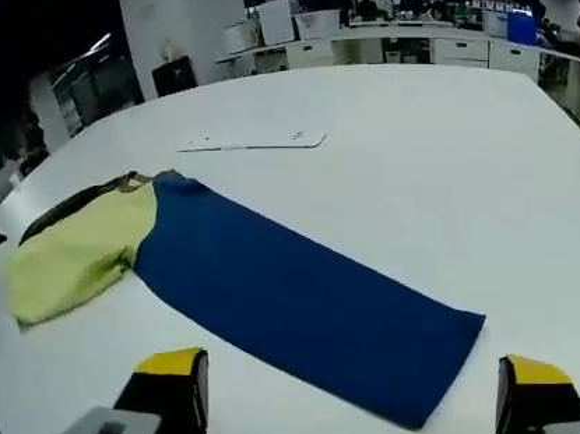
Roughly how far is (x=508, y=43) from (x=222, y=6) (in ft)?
9.03

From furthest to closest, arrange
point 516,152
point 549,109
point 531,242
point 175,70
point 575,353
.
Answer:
point 175,70 → point 549,109 → point 516,152 → point 531,242 → point 575,353

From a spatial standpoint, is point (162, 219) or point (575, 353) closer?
point (575, 353)

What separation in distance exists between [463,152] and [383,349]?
28.0 cm

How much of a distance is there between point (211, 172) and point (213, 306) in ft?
0.81

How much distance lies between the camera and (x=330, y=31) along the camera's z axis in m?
1.95

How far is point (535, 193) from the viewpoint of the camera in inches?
9.20

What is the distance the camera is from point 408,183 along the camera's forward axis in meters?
0.30

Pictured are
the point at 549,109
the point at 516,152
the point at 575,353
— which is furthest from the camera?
the point at 549,109

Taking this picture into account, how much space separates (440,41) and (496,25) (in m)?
0.67

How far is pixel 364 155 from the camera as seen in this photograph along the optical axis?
1.188ft

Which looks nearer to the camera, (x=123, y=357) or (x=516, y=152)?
(x=123, y=357)

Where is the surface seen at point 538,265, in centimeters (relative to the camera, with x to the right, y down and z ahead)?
(19.6, 4.0, 17.3)

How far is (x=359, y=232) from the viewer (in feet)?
0.85

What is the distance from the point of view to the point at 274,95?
0.68 metres

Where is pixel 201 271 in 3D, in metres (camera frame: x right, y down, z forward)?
(-0.082, 0.049, 0.261)

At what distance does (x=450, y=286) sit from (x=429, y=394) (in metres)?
0.09

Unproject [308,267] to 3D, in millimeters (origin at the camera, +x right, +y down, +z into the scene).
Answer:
(14, 41, 237)

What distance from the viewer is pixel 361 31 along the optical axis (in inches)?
84.87

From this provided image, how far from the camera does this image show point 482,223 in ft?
0.73

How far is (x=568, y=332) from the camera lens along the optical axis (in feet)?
0.40

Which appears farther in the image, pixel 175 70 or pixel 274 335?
pixel 175 70

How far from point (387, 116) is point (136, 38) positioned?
10.932 feet
